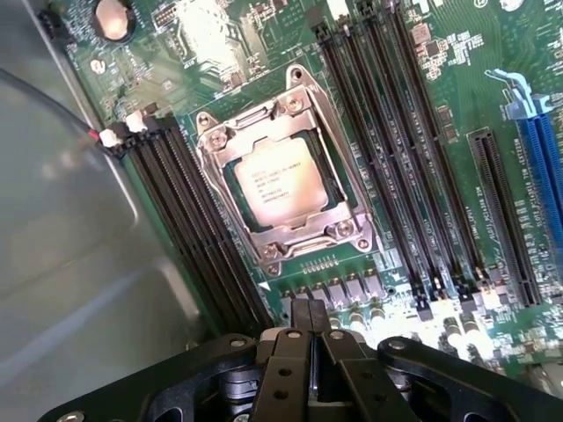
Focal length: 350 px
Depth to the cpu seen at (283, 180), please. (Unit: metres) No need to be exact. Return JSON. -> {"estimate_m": 0.18}
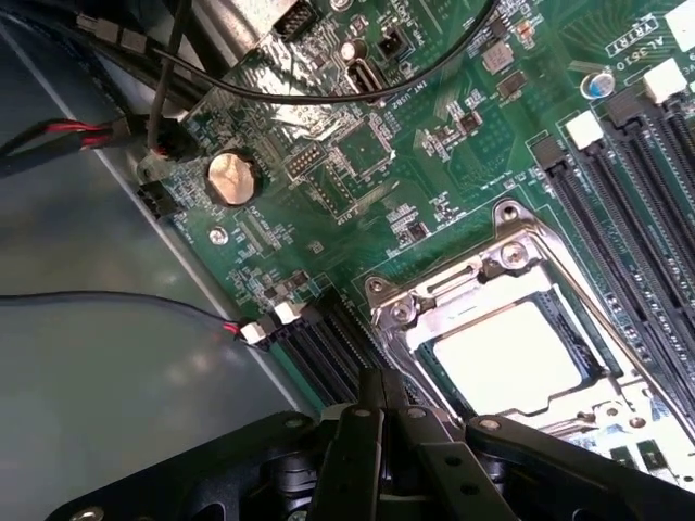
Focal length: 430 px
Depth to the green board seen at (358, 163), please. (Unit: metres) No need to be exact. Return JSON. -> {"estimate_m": 0.15}
